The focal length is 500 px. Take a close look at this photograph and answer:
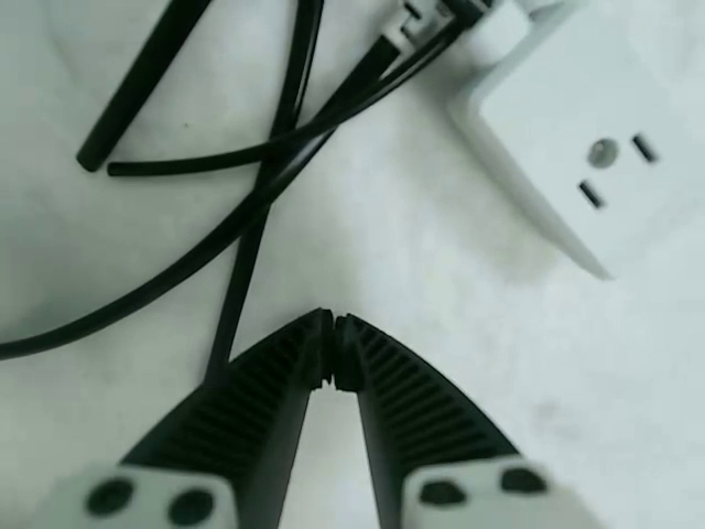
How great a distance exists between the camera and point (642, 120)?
3.79 inches

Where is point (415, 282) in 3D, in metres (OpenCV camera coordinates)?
(0.018, 0.007, 0.132)

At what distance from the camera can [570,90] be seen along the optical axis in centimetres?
9.4

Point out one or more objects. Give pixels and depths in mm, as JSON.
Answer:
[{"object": "white outlet", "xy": [583, 154], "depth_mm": 98}]

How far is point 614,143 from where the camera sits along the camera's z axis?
0.322 ft

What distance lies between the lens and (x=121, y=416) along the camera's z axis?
0.145 metres

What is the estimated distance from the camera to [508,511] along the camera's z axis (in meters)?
0.066

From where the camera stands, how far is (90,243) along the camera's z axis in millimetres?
129

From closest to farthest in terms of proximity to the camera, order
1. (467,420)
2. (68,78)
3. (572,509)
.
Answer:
(572,509), (467,420), (68,78)

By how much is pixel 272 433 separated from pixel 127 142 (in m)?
0.077

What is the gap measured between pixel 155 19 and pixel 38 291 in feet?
0.250

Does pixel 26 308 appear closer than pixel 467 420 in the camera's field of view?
No

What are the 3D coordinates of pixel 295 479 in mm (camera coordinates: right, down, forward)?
(-16, 68, 154)

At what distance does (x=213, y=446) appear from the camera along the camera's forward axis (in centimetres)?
8.3

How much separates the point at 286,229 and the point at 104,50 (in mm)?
58

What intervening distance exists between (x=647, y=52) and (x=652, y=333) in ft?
0.238

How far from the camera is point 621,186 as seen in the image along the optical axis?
10.1cm

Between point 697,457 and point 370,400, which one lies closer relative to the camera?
point 370,400
